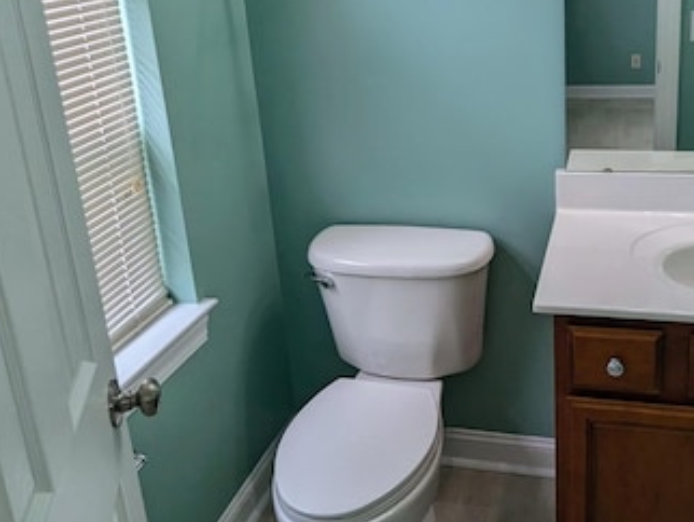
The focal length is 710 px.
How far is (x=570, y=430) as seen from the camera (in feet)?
4.66

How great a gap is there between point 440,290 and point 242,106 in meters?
0.73

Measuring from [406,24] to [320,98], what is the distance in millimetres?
324

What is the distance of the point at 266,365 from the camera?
2.18 metres

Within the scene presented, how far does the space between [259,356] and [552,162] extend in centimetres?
100

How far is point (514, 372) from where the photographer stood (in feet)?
6.80

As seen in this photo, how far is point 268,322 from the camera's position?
85.2 inches

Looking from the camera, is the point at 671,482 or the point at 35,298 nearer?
the point at 35,298

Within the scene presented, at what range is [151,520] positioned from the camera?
1.72m

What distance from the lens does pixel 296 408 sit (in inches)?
94.1

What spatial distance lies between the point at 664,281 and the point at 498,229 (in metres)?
0.60

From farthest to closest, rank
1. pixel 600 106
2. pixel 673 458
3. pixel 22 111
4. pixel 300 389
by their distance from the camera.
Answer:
pixel 300 389 → pixel 600 106 → pixel 673 458 → pixel 22 111

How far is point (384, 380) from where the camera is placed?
75.6 inches

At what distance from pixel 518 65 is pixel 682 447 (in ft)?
3.08

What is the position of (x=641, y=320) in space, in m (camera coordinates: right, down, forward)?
(0.54, 0.11, 1.28)

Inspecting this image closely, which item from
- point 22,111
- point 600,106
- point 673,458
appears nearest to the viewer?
point 22,111

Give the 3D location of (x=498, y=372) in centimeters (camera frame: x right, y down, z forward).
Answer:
(45, 32, 209)

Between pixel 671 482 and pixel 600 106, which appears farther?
pixel 600 106

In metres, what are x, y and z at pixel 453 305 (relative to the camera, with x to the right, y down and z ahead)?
(0.28, 0.11, 1.83)

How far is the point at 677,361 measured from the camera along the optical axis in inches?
50.9

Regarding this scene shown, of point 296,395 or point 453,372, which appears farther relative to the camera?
point 296,395

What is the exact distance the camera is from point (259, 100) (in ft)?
6.55

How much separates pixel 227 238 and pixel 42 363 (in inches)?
43.9
